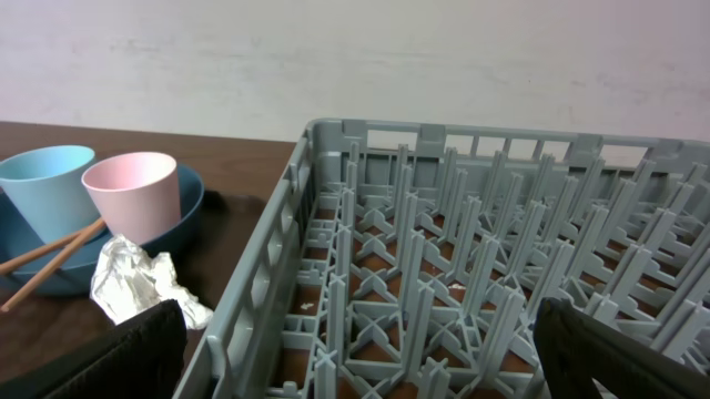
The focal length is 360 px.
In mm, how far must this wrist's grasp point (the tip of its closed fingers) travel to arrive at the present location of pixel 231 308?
110

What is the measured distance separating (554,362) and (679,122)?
0.66 metres

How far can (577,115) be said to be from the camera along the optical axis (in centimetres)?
55.5

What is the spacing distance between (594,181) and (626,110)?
23.2cm

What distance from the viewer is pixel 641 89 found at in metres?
0.53

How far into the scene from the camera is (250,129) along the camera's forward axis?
0.62m

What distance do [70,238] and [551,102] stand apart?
0.63 meters

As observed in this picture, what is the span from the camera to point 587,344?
7.5cm

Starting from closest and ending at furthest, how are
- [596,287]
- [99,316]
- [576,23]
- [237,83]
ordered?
1. [99,316]
2. [596,287]
3. [576,23]
4. [237,83]

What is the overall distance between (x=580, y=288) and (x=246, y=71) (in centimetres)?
53.3

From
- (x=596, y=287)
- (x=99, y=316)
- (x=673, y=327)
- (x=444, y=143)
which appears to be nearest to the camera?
(x=673, y=327)

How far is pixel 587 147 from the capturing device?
408mm

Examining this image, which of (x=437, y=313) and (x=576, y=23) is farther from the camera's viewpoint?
(x=576, y=23)

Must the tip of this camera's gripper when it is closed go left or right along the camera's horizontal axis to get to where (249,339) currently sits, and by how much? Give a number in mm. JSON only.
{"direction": "left", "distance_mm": 59}

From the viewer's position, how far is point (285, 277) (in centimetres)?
28.3

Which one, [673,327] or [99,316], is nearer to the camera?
[673,327]

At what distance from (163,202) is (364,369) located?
0.23 metres

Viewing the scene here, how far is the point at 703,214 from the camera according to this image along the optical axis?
0.41m

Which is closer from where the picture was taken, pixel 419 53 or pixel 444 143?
pixel 444 143

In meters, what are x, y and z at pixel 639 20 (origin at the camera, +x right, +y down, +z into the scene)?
(0.392, -0.242, 0.485)

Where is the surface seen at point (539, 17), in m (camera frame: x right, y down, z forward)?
(0.261, -0.251, 0.495)

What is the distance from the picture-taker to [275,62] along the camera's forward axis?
563 millimetres

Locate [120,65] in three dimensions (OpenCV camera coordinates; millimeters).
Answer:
(-383, -219, 590)

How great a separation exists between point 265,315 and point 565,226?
33.3cm

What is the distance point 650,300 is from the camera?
0.32m

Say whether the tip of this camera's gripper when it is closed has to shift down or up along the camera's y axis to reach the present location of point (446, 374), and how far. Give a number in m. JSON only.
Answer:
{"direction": "down", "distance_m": 0.074}

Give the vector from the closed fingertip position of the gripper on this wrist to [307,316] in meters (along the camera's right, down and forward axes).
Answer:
(-0.034, 0.058, 0.188)
